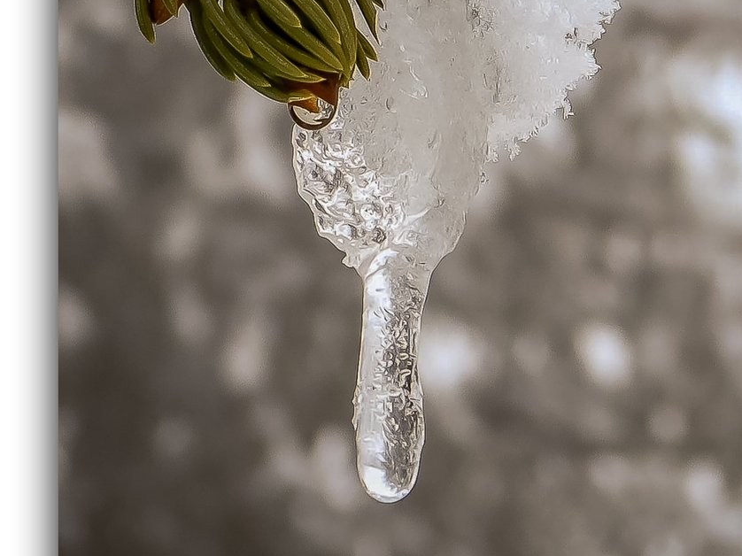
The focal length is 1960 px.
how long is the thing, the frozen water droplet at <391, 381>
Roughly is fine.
3 cm.
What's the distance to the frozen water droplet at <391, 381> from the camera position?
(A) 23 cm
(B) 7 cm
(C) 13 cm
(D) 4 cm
(A)
